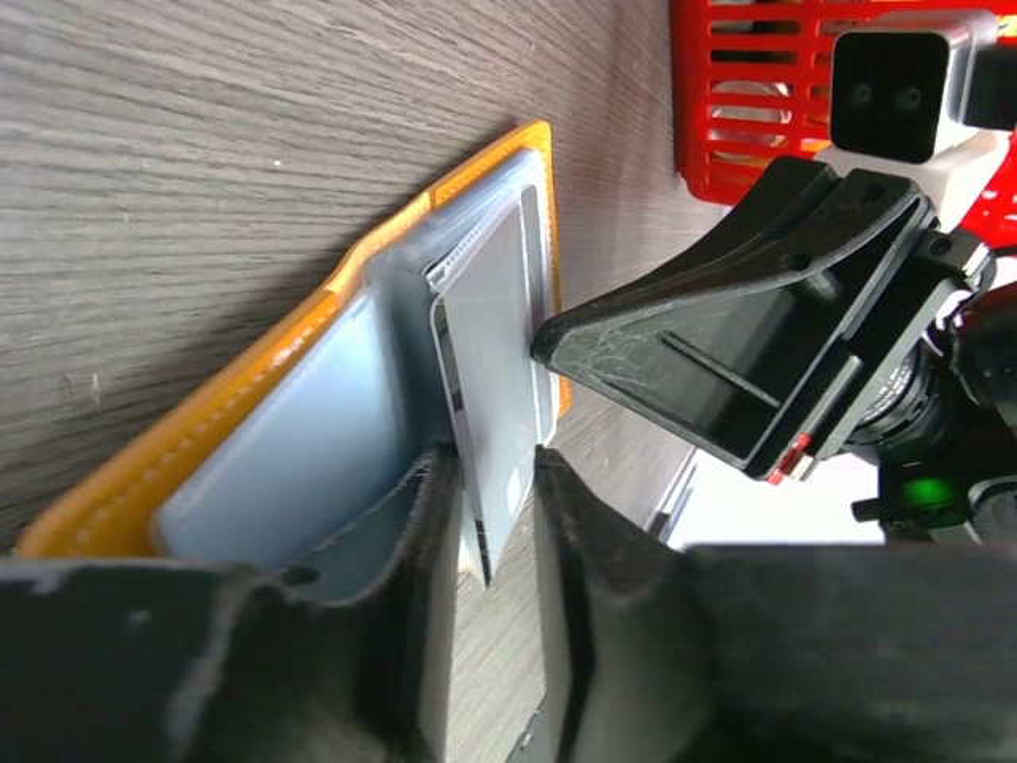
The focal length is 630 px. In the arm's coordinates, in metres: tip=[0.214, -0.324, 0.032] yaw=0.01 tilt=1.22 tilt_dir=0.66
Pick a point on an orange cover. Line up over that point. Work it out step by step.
Orange cover: at (100, 520)
Spot straight below the gripper: (421, 448)
Error right in the image ≈ -0.082 m
Error up in the image ≈ 0.021 m, after correcting for the viewing angle (in raw pixels, the point is below the landing spot)
Image right, in the arm's axes = (cos(yaw), sin(yaw)) = (cos(0.01), sin(0.01)) = (1.000, 0.010)
Image up, in the arm's axes = (-sin(yaw), cos(yaw)) = (-0.010, 1.000)
Move = error right × image right + error up × image up = -0.082 × (1.000, 0.010) + 0.021 × (-0.010, 1.000) = (-0.082, 0.020) m
New position = tip + move = (0.214, -0.324) + (-0.082, 0.020) = (0.132, -0.304) m
Length of the move = √((-0.082)² + 0.020²) = 0.084 m
Already lined up (within 0.02 m)? 0.084 ≥ 0.02, so no
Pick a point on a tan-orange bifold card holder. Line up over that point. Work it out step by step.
Tan-orange bifold card holder: at (404, 356)
Spot straight below the gripper: (421, 448)
Error right in the image ≈ -0.016 m
Error up in the image ≈ 0.028 m
Image right, in the arm's axes = (cos(yaw), sin(yaw)) = (cos(0.01), sin(0.01)) = (1.000, 0.010)
Image up, in the arm's axes = (-sin(yaw), cos(yaw)) = (-0.010, 1.000)
Move = error right × image right + error up × image up = -0.016 × (1.000, 0.010) + 0.028 × (-0.010, 1.000) = (-0.016, 0.028) m
New position = tip + move = (0.214, -0.324) + (-0.016, 0.028) = (0.198, -0.296) m
Length of the move = √((-0.016)² + 0.028²) = 0.032 m
Already lined up (within 0.02 m)? 0.032 ≥ 0.02, so no
